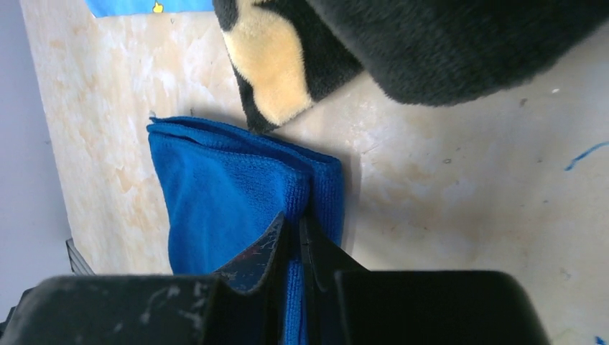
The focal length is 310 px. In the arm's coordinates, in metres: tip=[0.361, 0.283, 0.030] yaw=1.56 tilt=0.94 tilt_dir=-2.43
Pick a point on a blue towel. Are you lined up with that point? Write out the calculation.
Blue towel: pixel (238, 176)
Where the gripper would land if lowered straight down: (313, 211)
Offset right in the picture ~ -0.038 m
Offset up in the picture ~ 0.016 m
Picture right, in the arm's axes = (cos(yaw), sin(yaw)) = (cos(1.56), sin(1.56)) = (0.011, 1.000)
Picture up, in the arm's axes = (-sin(yaw), cos(yaw)) = (-1.000, 0.011)
Move = offset right * picture right + offset up * picture up = -0.038 * (0.011, 1.000) + 0.016 * (-1.000, 0.011) = (-0.016, -0.038) m
New position = tip + move = (0.361, 0.283) + (-0.016, -0.038) = (0.345, 0.245) m
Length of the move = sqrt((-0.016)**2 + (-0.038)**2) = 0.041 m
Lined up (within 0.02 m)? 0.041 >= 0.02, so no
